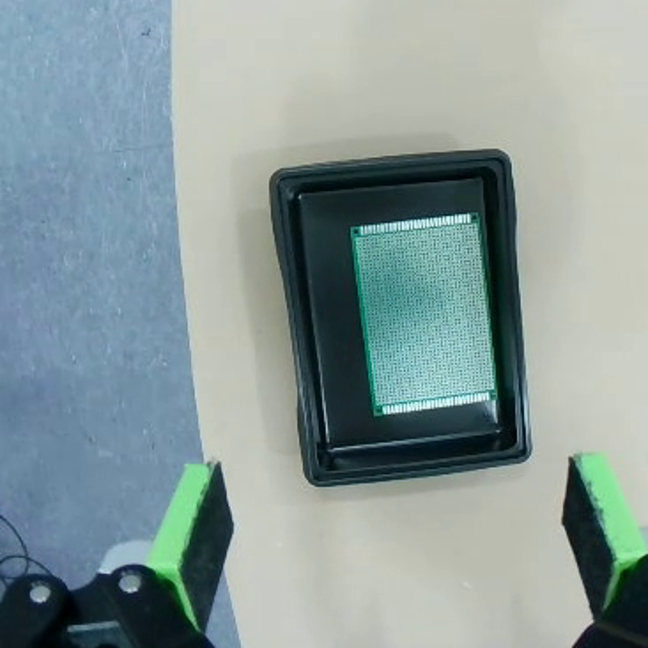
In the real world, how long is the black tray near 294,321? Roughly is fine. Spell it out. nineteen centimetres
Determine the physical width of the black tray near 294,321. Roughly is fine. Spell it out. thirteen centimetres
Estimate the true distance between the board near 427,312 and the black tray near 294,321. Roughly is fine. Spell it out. eight centimetres
